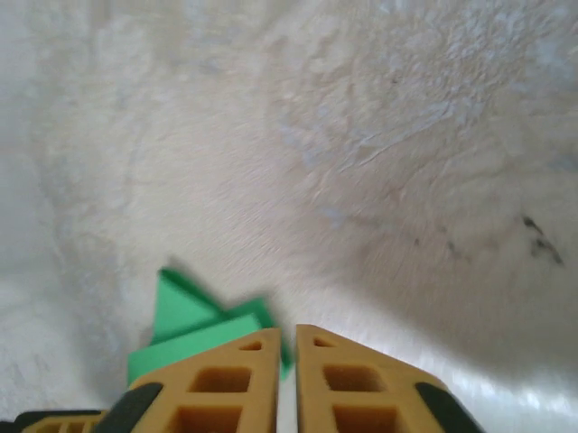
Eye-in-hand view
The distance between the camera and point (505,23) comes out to 0.070 metres.
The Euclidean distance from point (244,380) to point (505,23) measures 0.089 metres.
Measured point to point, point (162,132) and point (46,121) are 0.106 metres apart.
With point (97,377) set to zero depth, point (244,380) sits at -0.161 metres.
